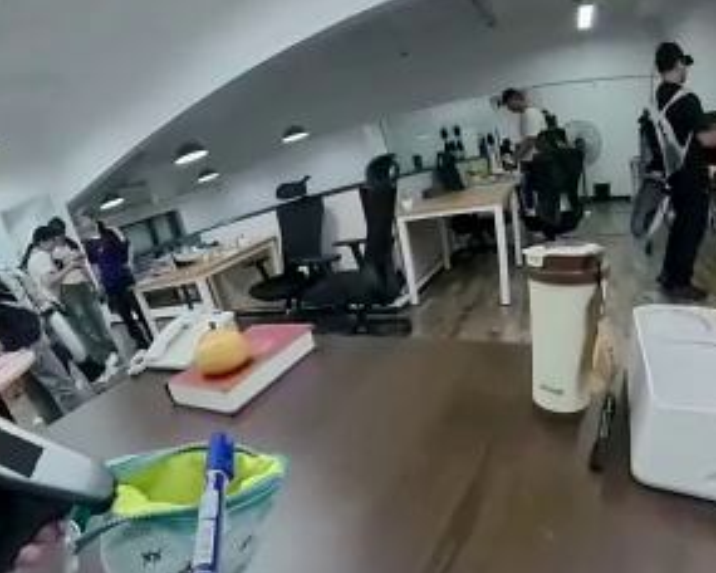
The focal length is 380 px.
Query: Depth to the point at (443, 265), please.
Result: 419.3 centimetres
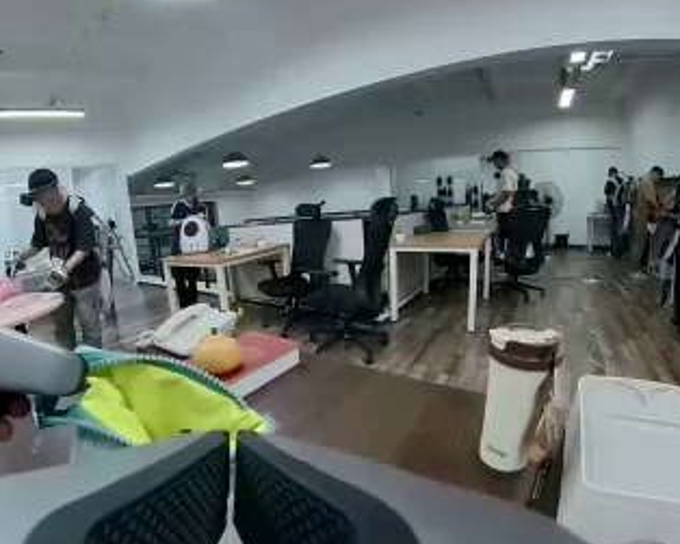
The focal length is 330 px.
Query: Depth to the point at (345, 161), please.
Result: 554.8 centimetres
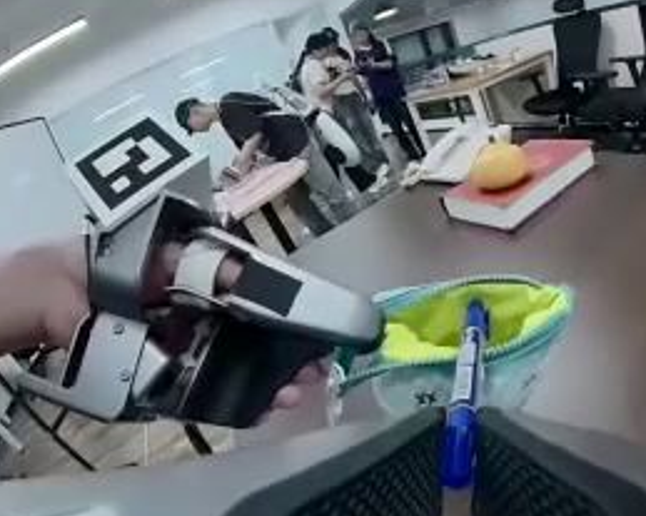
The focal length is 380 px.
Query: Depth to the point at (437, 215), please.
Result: 72.1 centimetres
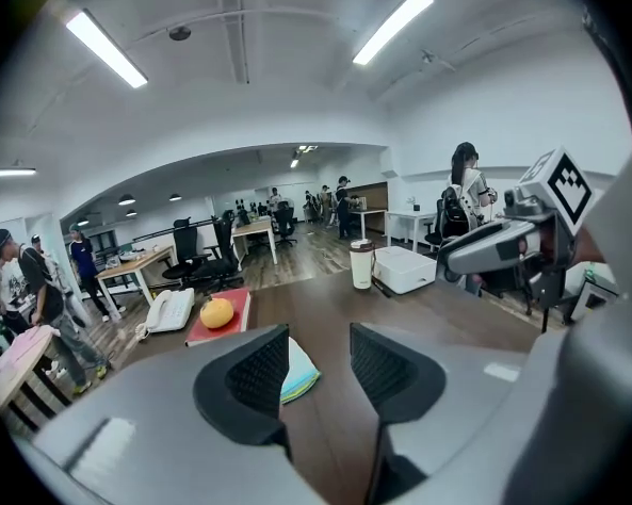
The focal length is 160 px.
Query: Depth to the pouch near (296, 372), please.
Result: 29.1 centimetres
